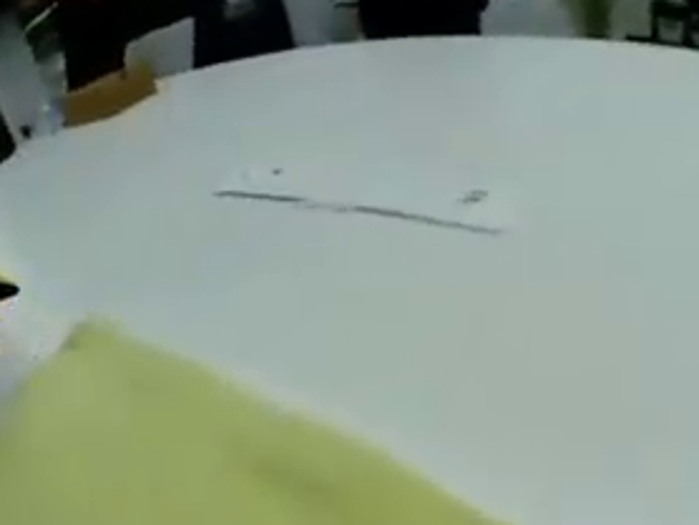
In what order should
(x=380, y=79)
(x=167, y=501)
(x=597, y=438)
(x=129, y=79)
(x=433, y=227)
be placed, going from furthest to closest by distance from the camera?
(x=129, y=79)
(x=380, y=79)
(x=433, y=227)
(x=167, y=501)
(x=597, y=438)

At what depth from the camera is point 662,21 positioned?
365.2 centimetres

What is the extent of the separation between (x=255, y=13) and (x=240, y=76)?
81.4 cm

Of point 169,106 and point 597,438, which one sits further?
point 169,106

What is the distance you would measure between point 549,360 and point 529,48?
672mm

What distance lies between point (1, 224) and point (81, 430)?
65.0 centimetres

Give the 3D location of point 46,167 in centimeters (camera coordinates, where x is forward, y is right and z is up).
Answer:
(98.6, -63.3, 22.8)

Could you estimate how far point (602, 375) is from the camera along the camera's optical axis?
0.21m

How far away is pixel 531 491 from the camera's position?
175 millimetres

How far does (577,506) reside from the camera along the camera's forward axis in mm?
165

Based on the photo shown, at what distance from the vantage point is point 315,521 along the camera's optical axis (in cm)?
18.5

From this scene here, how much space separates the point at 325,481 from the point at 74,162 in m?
0.91

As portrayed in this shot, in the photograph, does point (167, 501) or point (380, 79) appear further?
point (380, 79)

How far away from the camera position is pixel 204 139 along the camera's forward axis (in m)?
0.70

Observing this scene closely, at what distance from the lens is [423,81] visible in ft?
2.21

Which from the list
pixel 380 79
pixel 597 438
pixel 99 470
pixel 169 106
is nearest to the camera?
pixel 597 438

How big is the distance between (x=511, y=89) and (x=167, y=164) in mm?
423

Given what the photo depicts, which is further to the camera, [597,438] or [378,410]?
[378,410]

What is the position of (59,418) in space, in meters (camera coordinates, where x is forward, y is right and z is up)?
(0.282, -0.180, -0.085)

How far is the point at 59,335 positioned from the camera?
372mm

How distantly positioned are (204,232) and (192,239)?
0.48 inches

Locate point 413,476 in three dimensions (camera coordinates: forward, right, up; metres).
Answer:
(0.193, 0.024, -0.082)

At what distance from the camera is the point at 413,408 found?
225 mm
